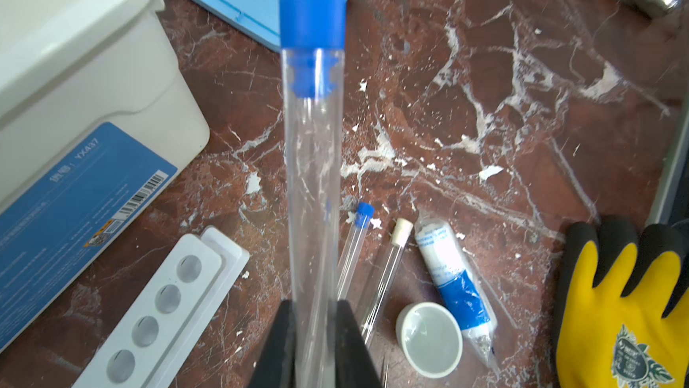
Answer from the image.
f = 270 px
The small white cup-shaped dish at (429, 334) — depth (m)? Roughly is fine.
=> Somewhere near 0.21 m.
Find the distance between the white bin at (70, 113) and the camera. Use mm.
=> Its depth is about 129 mm.
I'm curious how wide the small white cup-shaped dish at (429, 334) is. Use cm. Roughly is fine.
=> Somewhere near 4 cm.
